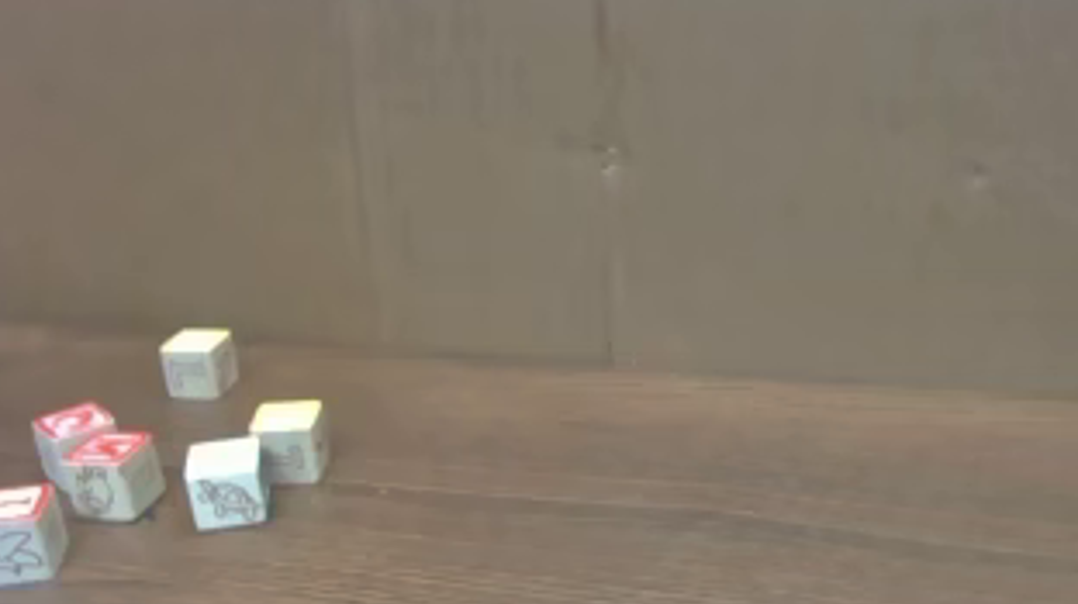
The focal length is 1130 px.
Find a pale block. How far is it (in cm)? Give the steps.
Pixel: (15, 526)
Opposite edges: (10, 492), (23, 580)
Size in pixels = √((23 − 10)² + (580 − 492)²) = 89 px
Actual size ≈ 3.7 cm
Depth = focal length × actual size / size in pixels = 1130 × 3.7 / 89 = 47.0 cm
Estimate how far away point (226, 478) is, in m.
0.487
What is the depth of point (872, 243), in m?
0.589
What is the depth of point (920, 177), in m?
0.569
